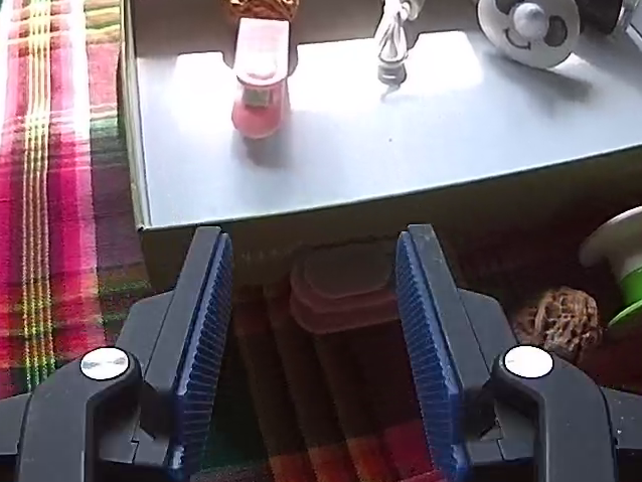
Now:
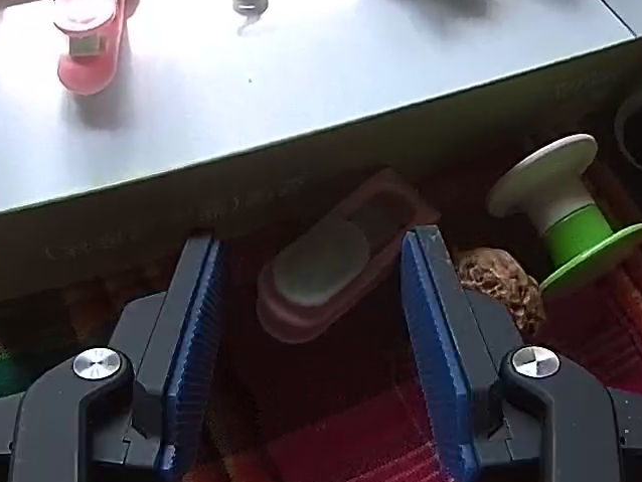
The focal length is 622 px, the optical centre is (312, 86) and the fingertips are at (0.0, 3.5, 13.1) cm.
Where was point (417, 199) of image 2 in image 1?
[524, 249]
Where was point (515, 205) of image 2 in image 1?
[600, 257]
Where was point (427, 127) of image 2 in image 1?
[535, 190]
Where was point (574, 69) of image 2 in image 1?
out of view
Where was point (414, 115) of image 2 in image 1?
[525, 179]
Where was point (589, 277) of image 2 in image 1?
out of view
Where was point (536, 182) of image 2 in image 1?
[618, 239]
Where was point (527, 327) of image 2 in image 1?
[575, 348]
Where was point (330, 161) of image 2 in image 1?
[456, 212]
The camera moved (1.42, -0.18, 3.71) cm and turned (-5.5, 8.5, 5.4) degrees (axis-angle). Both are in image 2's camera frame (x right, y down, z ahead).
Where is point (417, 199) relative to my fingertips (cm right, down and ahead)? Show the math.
Same point in image 1: (524, 249)
Lens distortion: too large to triangulate
Estimated depth: about 14.2 cm
Right of the camera = (x - centre x) * depth / focal length = (417 - 312) * 14.2 / 622 = 2.4 cm
Down from the camera = (y - centre y) * depth / focal length = (199 - 86) * 14.2 / 622 = 2.6 cm
Offset = (right, down, depth) - fingertips = (2.4, 2.6, 14.2) - (0.0, 3.5, 13.1) = (2.4, -0.9, 1.1) cm
Between the fingers? maybe
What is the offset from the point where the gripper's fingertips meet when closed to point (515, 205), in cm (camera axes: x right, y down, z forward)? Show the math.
Same point in image 1: (600, 257)
Lens distortion: too large to triangulate
Estimated depth: about 14.8 cm
Right of the camera: about 5.1 cm
Down from the camera: about 3.0 cm
Offset = (right, down, depth) - fingertips = (5.1, 3.0, 14.8) - (0.0, 3.5, 13.1) = (5.1, -0.5, 1.7) cm
Between the fingers? no
